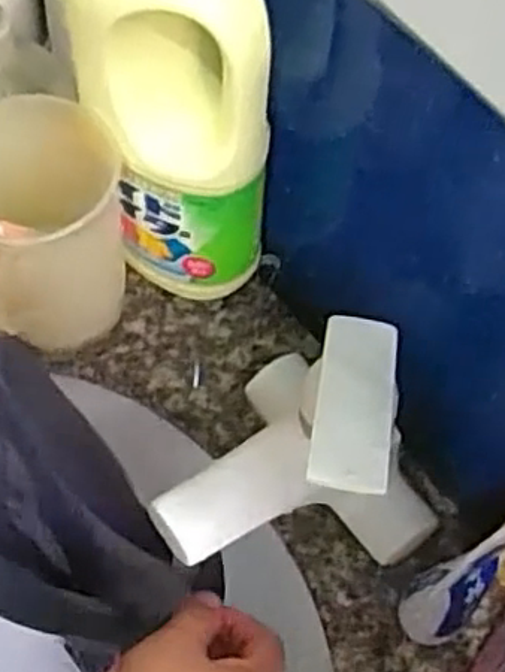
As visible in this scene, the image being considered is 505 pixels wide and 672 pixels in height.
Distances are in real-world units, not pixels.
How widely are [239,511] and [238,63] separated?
0.207 meters

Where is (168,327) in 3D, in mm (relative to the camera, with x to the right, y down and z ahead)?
(-51, -4, 545)

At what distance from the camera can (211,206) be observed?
482 mm

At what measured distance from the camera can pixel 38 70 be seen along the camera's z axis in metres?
0.530

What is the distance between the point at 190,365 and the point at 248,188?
10.9 cm

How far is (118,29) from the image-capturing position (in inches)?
16.45

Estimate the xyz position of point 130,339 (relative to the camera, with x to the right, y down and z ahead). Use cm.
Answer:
(-7.3, 0.3, 54.0)

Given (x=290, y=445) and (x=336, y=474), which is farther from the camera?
(x=290, y=445)

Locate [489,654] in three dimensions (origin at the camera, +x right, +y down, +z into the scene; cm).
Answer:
(12.2, 16.4, 44.4)

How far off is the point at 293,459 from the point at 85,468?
0.103 meters

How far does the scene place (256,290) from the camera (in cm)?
56.4

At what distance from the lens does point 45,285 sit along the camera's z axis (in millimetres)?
477

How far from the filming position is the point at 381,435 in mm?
386

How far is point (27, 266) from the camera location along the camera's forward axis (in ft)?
1.504

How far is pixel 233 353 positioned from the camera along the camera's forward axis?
0.538 meters

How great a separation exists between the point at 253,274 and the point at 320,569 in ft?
0.611

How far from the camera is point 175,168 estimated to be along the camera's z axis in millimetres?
467

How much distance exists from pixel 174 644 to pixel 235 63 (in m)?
0.263

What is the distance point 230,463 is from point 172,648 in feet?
0.324
